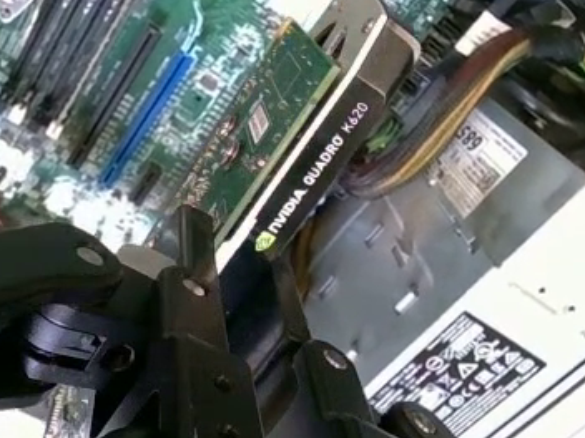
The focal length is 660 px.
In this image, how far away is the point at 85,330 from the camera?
0.342 feet

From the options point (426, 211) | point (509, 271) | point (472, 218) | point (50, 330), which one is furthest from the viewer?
point (426, 211)

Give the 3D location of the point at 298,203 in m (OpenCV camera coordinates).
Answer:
(0.001, -0.003, 0.141)

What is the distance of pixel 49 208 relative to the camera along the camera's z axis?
380mm

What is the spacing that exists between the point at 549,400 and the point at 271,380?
211 mm

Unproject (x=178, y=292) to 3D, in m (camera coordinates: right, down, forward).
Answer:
(-0.020, 0.013, 0.112)

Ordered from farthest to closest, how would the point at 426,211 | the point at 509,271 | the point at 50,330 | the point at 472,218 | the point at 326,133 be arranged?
the point at 426,211, the point at 472,218, the point at 509,271, the point at 326,133, the point at 50,330

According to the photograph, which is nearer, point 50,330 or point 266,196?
point 50,330

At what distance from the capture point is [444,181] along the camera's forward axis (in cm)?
32.7

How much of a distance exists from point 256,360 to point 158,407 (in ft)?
0.146

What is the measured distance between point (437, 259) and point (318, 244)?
0.108m

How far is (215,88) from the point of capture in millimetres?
363

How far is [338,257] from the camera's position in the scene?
0.365 metres

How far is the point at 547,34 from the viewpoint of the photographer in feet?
1.011

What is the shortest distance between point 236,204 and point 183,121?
0.782ft

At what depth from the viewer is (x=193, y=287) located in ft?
0.381

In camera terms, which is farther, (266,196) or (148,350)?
(266,196)

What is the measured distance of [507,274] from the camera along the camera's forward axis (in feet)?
0.880

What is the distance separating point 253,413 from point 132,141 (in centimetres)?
29.9

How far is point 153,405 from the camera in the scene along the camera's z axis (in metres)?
0.092

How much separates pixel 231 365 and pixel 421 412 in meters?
0.045

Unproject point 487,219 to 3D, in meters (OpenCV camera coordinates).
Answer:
(0.080, 0.001, 0.286)

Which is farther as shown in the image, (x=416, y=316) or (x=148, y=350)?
(x=416, y=316)
